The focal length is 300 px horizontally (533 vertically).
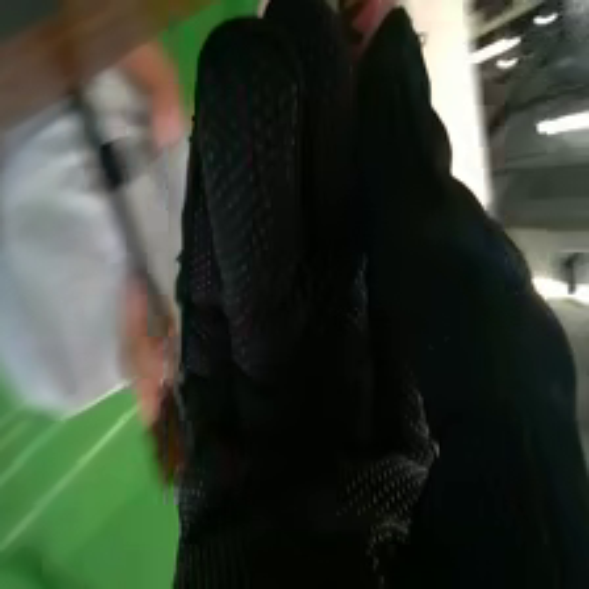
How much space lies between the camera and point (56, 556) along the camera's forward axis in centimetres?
108.0

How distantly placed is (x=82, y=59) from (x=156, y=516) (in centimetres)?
127.5

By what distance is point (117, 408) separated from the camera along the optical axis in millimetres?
1181

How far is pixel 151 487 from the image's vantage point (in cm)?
126.8

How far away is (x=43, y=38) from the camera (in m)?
0.217

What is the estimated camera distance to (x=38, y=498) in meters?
1.041

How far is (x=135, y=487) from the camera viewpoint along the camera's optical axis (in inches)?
48.48

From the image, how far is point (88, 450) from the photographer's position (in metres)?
1.124

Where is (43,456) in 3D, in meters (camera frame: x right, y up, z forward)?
(-0.899, -0.327, 1.043)

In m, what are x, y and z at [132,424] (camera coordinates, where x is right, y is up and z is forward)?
(-0.680, -0.308, 1.219)

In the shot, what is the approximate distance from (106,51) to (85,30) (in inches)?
2.03

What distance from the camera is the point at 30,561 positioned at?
3.409 feet

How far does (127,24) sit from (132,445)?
46.59 inches

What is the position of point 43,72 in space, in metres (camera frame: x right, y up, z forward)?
(-0.219, 0.107, 0.254)

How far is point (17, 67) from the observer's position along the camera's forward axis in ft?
0.739
